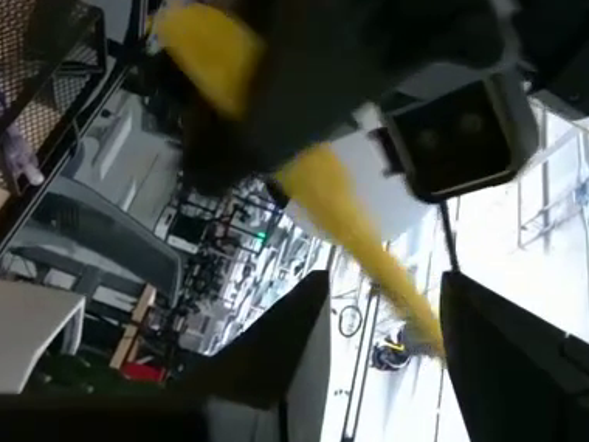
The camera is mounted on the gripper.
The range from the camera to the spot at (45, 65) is 10 in.
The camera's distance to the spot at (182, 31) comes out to 4 in.
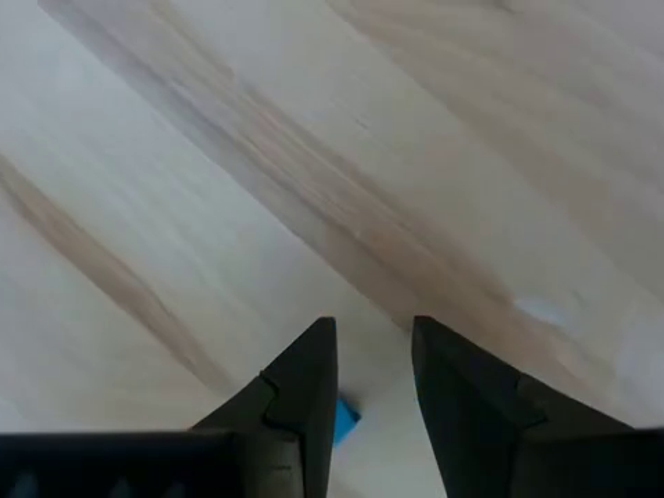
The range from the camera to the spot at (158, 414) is 5 in.
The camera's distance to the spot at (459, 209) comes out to 4 in.
